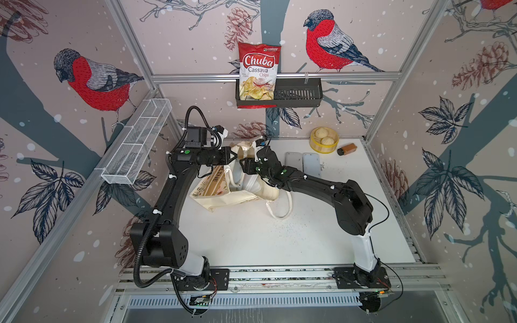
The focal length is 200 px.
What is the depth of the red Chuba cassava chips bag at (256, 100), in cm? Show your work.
Real span ≈ 15.7 cm
Opposite edges: (239, 99), (273, 100)
Span in pixels = √((273 - 239)² + (100 - 99)²) = 34 px
Depth = focal length × real span / span in pixels = 200 × 15.7 / 34 = 92.4 cm
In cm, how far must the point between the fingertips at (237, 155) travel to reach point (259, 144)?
10.1
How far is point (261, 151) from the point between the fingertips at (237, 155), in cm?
12.5
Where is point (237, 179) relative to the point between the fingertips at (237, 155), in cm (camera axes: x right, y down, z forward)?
-1.4, 11.1, 8.6
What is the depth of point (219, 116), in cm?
114.5
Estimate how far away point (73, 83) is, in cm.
59.2
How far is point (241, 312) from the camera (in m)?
0.683
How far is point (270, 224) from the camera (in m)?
0.885
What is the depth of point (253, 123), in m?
1.203
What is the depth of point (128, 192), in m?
0.814
